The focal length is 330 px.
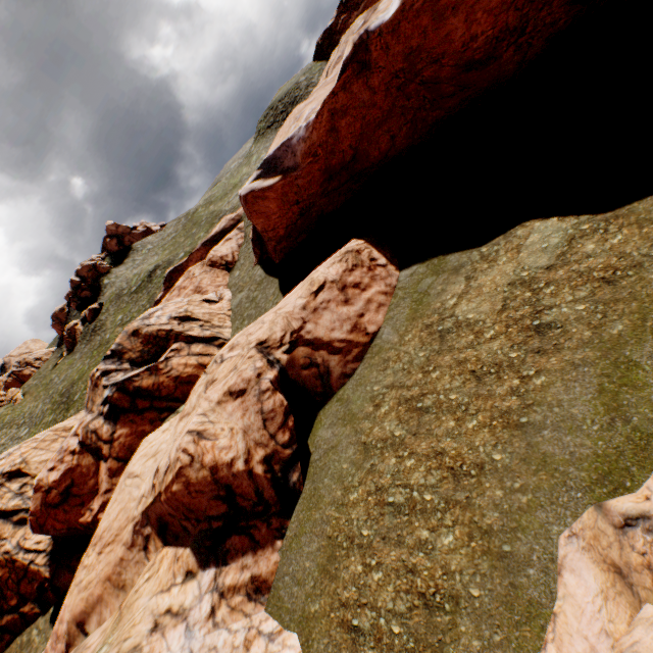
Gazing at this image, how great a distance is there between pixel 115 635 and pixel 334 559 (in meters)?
7.43

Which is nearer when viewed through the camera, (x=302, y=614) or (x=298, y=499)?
(x=302, y=614)

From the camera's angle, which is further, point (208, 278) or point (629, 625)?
point (208, 278)

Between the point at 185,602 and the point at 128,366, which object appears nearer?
the point at 185,602

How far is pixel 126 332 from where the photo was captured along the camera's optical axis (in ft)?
77.9

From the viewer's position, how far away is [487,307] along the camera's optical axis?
11086mm

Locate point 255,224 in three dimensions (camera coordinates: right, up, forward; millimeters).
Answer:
(-5050, 7229, 23250)

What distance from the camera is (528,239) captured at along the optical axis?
11414 mm

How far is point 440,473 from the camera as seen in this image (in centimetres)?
910

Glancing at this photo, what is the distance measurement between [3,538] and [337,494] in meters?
25.0

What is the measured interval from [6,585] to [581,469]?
3063cm

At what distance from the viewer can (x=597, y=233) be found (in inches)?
388

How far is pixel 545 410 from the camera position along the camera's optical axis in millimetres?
8297

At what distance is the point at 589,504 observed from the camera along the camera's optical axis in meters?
6.84

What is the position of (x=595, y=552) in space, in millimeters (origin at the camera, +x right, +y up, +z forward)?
(4902, -4121, 5953)

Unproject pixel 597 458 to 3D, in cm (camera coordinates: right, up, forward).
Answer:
(592, -289, 714)

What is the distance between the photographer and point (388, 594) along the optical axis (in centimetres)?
825

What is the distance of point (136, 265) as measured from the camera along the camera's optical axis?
64.2 meters

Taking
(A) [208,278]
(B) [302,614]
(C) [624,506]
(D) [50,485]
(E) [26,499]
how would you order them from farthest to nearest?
(A) [208,278] → (E) [26,499] → (D) [50,485] → (B) [302,614] → (C) [624,506]

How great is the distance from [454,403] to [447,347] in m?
2.11

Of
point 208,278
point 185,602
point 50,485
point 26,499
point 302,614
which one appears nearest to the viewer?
point 302,614

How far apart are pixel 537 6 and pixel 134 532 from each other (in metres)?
27.9

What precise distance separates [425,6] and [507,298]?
1281 cm
